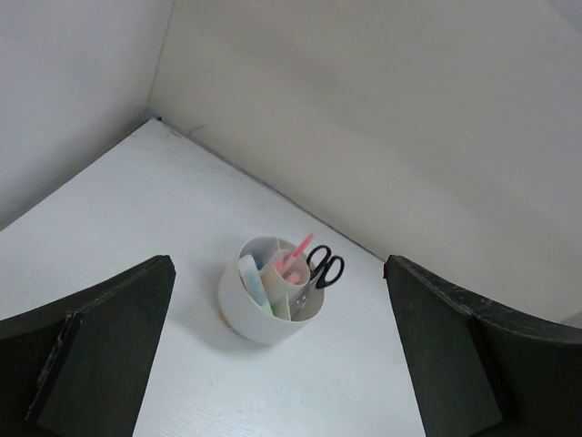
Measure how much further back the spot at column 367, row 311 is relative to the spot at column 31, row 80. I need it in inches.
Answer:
12.7
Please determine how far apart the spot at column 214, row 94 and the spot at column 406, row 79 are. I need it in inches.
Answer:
15.0
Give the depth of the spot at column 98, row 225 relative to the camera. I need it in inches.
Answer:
20.4
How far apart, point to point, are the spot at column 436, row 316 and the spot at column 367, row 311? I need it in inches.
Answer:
25.4
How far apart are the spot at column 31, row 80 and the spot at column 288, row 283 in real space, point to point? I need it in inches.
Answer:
15.2
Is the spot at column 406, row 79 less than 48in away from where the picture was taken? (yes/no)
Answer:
Yes
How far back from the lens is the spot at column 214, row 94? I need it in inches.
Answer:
28.9
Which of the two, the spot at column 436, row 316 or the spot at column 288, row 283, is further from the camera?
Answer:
spot at column 288, row 283
